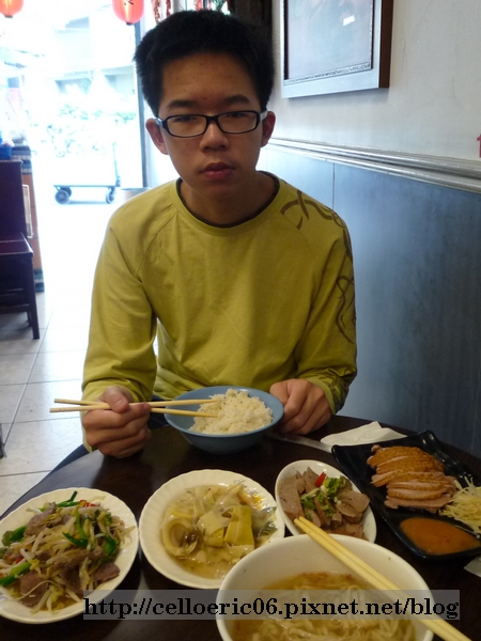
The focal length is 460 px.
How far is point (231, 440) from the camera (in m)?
0.561
